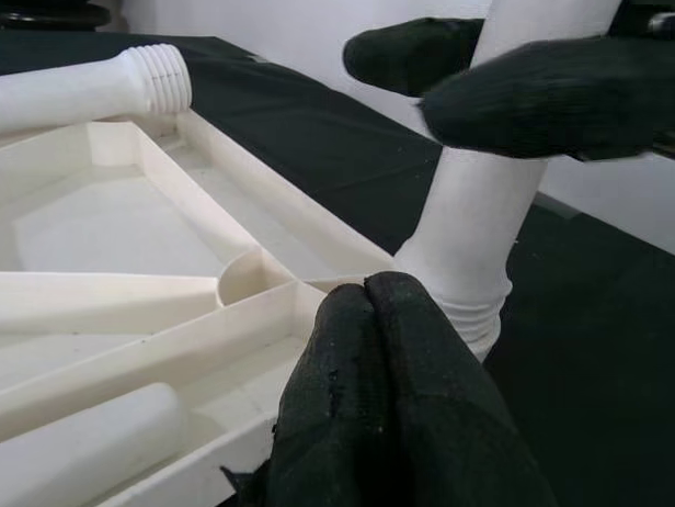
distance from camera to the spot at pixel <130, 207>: 26.4 cm
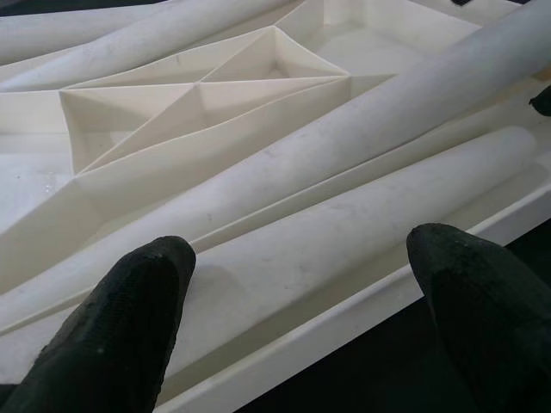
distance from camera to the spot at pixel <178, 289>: 8.6 cm
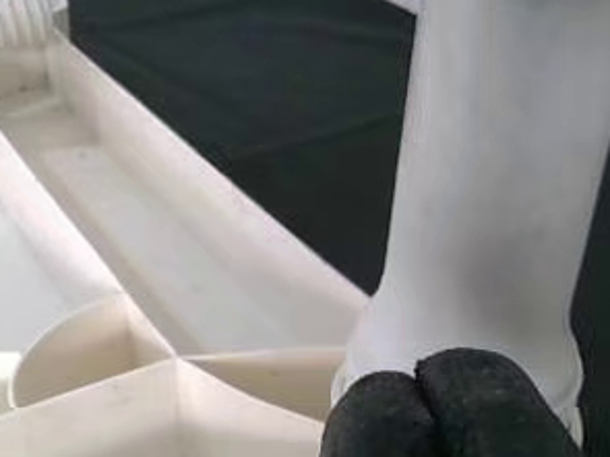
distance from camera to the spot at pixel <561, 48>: 14.0 cm
